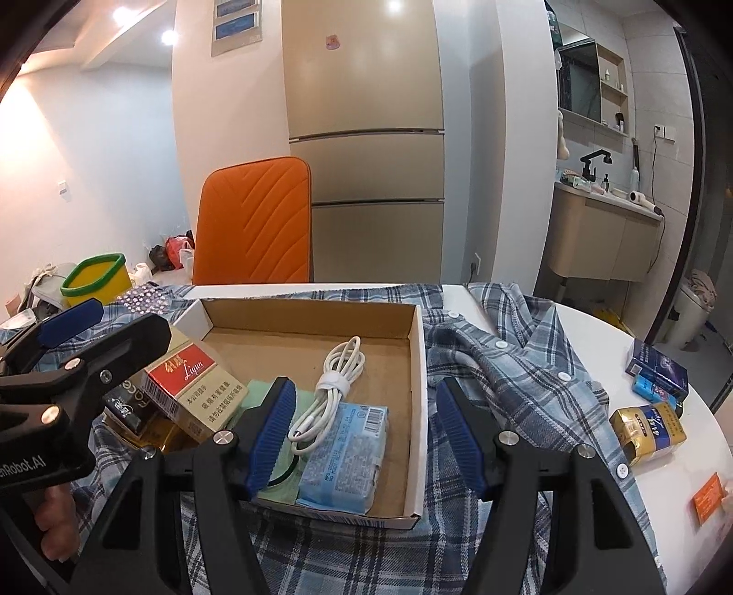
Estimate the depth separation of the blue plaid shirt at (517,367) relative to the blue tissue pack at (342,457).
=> 5.5 centimeters
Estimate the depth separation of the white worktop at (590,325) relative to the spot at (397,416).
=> 7.8 centimeters
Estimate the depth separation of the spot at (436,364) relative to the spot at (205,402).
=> 8.8 centimeters
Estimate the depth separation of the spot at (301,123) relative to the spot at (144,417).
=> 62.0 centimeters
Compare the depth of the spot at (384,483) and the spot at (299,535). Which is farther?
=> the spot at (384,483)
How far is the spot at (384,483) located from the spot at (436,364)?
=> 11.6 centimeters
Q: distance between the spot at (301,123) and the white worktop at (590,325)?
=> 94.7 centimeters
